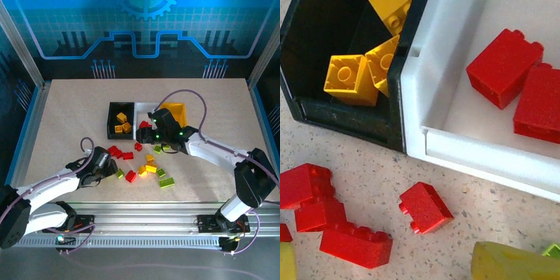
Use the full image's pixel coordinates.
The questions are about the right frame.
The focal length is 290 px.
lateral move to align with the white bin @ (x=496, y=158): 70 millimetres to the right
